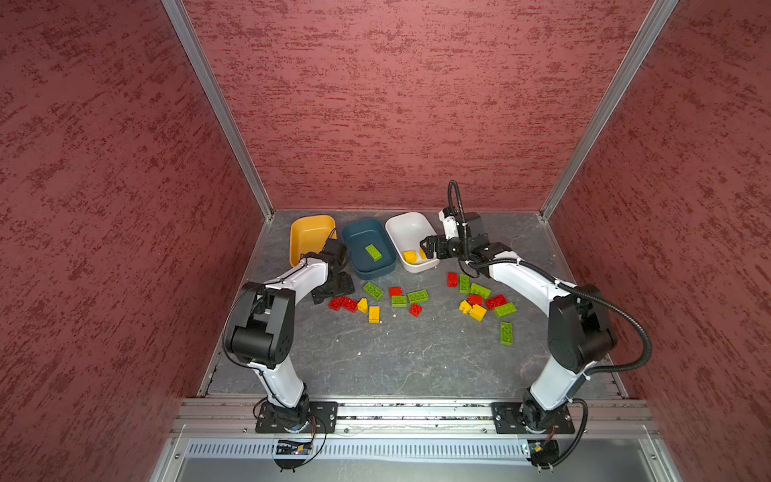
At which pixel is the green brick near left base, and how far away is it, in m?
(376, 256), 1.073 m
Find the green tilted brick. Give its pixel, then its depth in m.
(370, 287), 0.985 m
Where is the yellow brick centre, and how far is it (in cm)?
(410, 256), 105.6 cm
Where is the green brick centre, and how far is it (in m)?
(421, 296), 0.965 m
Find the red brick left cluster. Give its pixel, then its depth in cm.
(350, 305), 94.6 cm
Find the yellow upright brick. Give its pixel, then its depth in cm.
(374, 312), 94.0 cm
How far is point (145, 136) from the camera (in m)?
0.655
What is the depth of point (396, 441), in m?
0.733
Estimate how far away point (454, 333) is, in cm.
90.7
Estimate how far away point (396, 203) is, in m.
1.246
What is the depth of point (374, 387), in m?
0.806
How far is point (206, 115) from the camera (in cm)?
86.7
